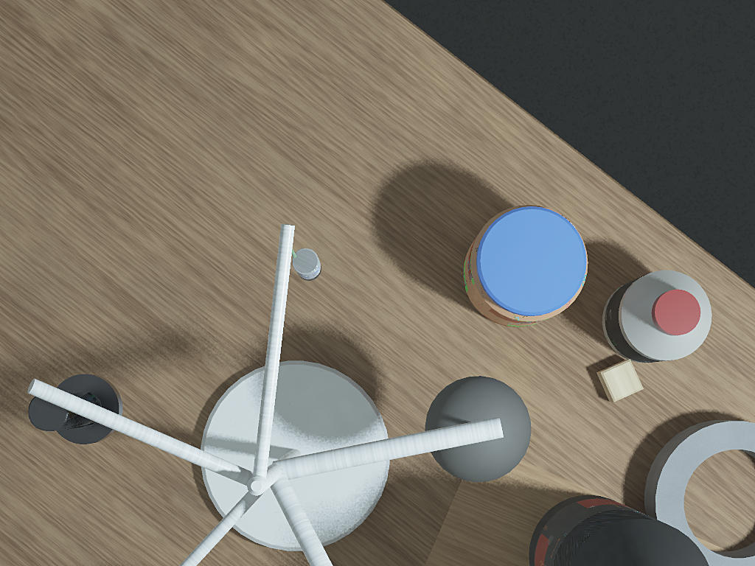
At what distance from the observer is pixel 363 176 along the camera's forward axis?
1.23 m

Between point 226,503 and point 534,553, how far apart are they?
223mm

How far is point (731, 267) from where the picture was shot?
1.90 metres

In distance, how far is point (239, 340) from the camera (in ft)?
4.01

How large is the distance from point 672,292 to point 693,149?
33.64 inches

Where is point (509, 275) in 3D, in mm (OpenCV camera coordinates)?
(87, -5, 1099)

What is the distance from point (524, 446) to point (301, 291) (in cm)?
25.9

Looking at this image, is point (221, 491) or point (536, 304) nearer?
point (536, 304)

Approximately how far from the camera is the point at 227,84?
1233 millimetres

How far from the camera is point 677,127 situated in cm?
191.1

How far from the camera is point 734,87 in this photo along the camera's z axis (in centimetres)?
191.4

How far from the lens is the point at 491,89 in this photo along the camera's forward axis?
1.23 meters

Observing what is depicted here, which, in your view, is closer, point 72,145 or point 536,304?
point 536,304

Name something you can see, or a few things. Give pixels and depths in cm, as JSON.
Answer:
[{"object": "bolt", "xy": [67, 418], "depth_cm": 80.3}, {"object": "cube", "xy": [619, 380], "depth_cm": 119.6}]

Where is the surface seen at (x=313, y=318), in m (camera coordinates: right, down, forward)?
(-0.047, 0.026, 1.222)

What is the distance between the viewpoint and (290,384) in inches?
47.44

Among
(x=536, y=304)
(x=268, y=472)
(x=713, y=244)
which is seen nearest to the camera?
(x=268, y=472)

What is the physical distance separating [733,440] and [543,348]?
0.15 m
